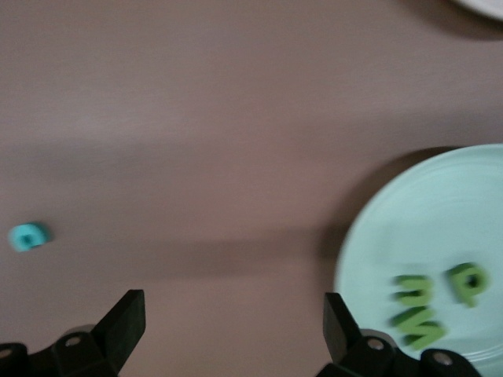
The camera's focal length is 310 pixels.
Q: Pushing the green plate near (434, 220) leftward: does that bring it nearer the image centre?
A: yes
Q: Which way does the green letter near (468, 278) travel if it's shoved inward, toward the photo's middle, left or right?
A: left
